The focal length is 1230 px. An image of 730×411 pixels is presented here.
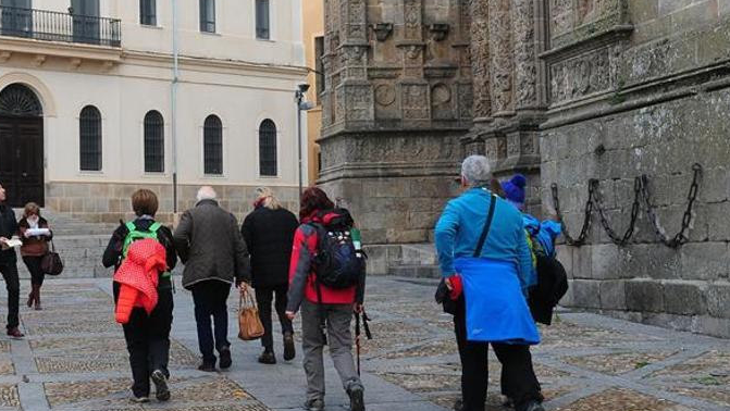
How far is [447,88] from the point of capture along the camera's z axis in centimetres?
2353

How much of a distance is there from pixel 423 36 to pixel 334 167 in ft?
10.2

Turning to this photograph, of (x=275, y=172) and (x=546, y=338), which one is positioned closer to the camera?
(x=546, y=338)

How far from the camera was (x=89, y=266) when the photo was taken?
90.6 feet

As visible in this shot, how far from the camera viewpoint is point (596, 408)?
8.28 metres

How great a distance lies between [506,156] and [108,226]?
19484 millimetres

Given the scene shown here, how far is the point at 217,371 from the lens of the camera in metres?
10.7

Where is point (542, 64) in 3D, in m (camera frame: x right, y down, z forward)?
(2.74, -2.18, 19.07)

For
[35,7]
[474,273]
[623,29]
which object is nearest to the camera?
[474,273]

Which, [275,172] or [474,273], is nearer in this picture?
[474,273]

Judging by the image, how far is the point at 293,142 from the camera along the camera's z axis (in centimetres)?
4416

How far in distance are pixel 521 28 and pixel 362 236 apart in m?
6.09

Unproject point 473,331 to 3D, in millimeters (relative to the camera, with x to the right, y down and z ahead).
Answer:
(641, 741, 7298)

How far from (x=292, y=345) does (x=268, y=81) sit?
32784mm

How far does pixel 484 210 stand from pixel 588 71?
7.38 metres

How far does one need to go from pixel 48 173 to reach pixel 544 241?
103 ft

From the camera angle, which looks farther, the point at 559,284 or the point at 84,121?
the point at 84,121

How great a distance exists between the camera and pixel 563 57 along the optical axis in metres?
14.9

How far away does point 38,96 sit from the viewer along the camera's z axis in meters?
37.5

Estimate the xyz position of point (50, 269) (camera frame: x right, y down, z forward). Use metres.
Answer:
(-4.13, 0.84, 16.06)

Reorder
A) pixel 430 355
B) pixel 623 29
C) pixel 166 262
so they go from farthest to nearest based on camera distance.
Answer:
pixel 623 29, pixel 430 355, pixel 166 262

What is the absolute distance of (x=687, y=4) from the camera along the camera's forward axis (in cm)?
1265

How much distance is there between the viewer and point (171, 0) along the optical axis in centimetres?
4081
